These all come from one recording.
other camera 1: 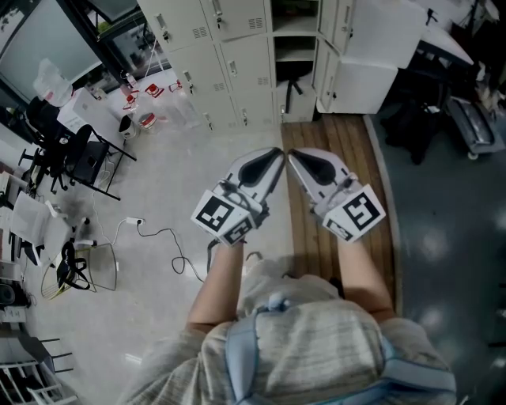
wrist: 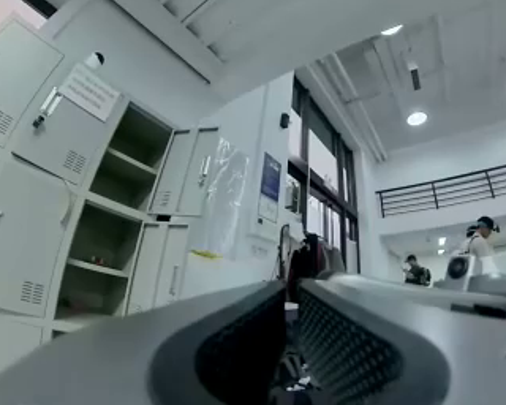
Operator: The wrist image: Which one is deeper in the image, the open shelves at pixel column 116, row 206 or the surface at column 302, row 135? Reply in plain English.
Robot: Ranking the surface at column 302, row 135 and the open shelves at pixel column 116, row 206 by depth, the farther comes out as the surface at column 302, row 135.
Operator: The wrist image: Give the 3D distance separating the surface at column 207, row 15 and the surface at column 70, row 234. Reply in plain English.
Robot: The surface at column 70, row 234 lies at a distance from the surface at column 207, row 15 of about 170 cm.
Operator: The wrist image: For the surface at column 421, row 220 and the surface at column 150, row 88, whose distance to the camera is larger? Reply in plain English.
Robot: Comparing the surface at column 421, row 220 with the surface at column 150, row 88, the object at greater depth is the surface at column 421, row 220.
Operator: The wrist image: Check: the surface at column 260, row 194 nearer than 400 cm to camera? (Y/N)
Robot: Y
